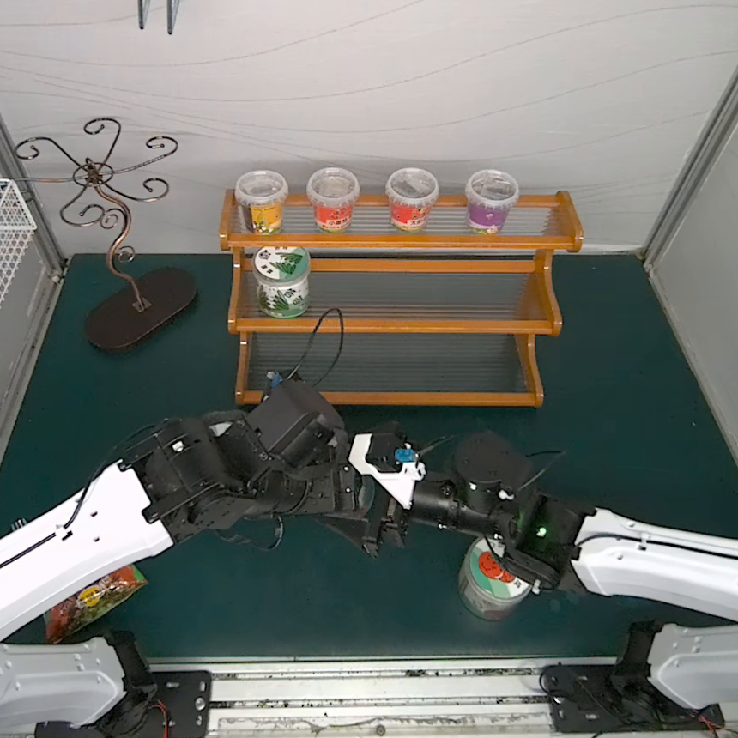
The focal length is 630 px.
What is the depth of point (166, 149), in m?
0.932
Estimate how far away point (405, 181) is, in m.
0.852
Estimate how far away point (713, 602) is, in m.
0.501
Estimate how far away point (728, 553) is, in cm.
50.6
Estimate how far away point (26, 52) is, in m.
0.962
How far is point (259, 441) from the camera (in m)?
0.514
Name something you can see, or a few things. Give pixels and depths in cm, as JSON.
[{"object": "small clear container", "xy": [491, 192], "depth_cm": 84.2}, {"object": "small clear red seed container", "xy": [333, 192], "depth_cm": 83.7}, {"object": "jar with green tree lid", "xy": [282, 271], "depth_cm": 89.4}, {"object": "small clear yellow seed container", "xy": [262, 193], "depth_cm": 82.8}, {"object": "small clear container", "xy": [412, 192], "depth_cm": 83.9}, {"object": "black metal jewelry stand", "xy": [157, 295], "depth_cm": 115.6}]
